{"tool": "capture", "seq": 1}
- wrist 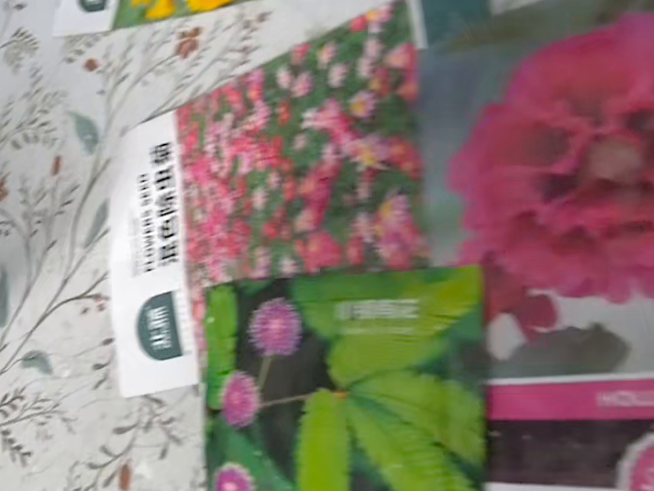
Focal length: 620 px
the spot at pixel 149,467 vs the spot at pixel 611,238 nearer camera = spot at pixel 611,238
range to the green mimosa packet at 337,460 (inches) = 8.3
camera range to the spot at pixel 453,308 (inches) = 8.1
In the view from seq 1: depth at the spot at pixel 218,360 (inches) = 9.5
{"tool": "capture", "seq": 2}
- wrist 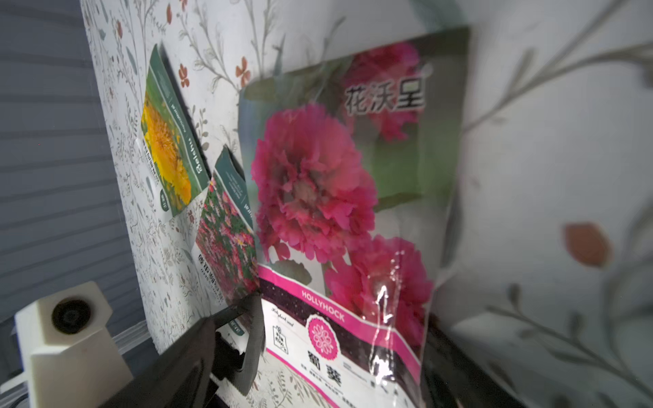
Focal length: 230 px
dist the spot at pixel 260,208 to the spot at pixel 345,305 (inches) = 2.6
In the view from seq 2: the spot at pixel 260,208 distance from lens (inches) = 5.2
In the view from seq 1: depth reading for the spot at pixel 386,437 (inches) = 8.1
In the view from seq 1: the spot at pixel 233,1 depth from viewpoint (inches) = 10.9
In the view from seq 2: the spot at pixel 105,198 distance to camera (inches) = 20.7
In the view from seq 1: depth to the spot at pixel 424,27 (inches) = 9.2
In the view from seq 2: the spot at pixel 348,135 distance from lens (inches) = 3.5
